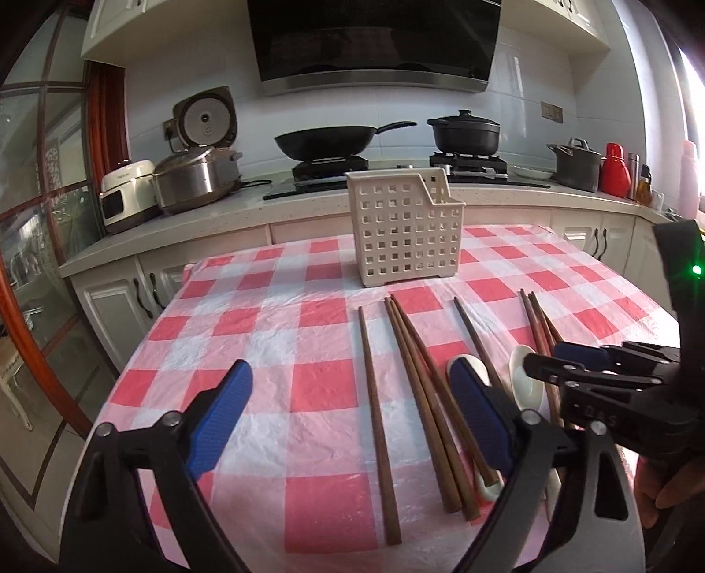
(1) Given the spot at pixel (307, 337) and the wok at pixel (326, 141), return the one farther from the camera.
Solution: That's the wok at pixel (326, 141).
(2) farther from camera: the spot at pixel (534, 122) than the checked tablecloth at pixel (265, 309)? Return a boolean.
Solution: True
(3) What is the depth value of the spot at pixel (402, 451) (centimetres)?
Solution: I'd say 16.7 cm.
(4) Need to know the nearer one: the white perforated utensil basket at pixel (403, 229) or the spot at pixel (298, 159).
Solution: The white perforated utensil basket at pixel (403, 229), I think.
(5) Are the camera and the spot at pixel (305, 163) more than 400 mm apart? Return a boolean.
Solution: True
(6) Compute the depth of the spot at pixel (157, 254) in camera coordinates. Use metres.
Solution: 0.554 m.
